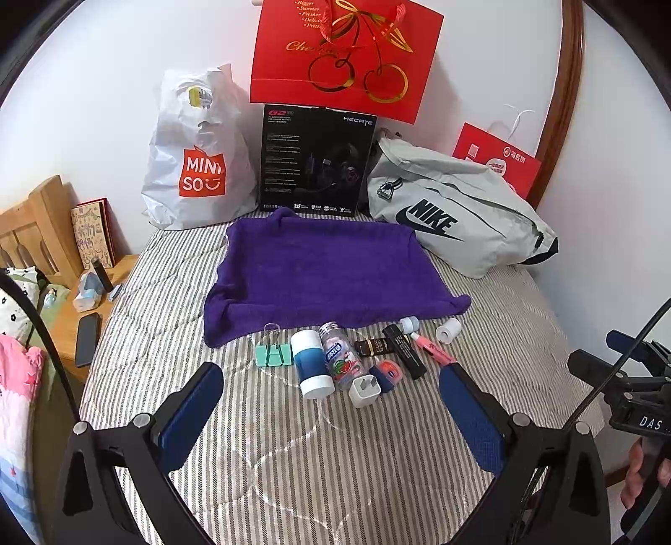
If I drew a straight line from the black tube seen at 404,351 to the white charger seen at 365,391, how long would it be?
8.5 centimetres

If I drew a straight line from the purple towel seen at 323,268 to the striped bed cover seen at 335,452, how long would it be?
27.9 centimetres

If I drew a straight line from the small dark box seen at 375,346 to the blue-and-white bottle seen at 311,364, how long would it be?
9.3 centimetres

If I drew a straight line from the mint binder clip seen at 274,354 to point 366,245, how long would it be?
28.2 centimetres

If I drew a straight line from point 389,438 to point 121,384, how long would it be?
33.4 centimetres

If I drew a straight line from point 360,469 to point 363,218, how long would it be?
49.5 centimetres

